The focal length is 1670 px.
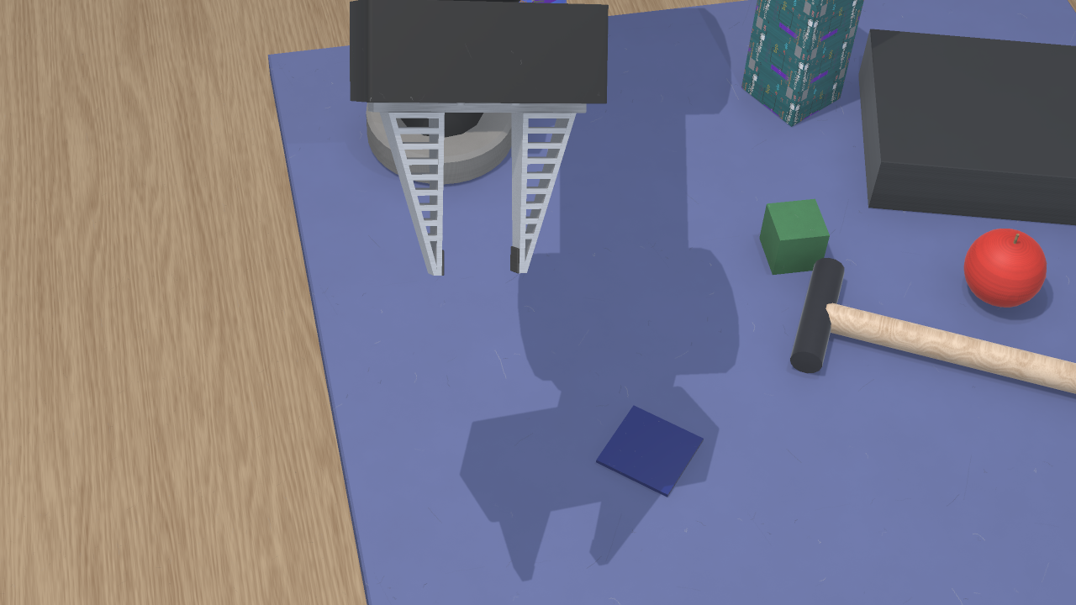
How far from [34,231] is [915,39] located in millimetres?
1374

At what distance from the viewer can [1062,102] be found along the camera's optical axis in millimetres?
1535

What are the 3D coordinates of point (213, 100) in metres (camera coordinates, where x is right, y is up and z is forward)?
(-0.506, 0.316, 2.610)

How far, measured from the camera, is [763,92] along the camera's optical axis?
159.2 cm

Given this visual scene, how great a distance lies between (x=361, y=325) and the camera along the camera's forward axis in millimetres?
1402

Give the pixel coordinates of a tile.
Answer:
(650,450)

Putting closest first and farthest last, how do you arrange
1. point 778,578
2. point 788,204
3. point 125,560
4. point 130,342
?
point 778,578 < point 788,204 < point 125,560 < point 130,342

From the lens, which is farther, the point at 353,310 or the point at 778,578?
the point at 353,310

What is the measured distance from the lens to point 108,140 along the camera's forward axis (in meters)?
2.542

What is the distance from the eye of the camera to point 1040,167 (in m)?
1.477

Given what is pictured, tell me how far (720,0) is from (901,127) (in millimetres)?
1369

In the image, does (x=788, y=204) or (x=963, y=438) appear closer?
(x=963, y=438)

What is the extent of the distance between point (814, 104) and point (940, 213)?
0.537ft

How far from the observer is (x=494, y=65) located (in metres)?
0.987

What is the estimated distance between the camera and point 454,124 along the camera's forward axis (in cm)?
149.6

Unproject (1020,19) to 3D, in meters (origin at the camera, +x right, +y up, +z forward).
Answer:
(0.493, 0.289, 1.705)

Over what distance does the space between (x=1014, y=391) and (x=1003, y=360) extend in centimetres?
3.0

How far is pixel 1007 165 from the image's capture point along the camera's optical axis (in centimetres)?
147.7
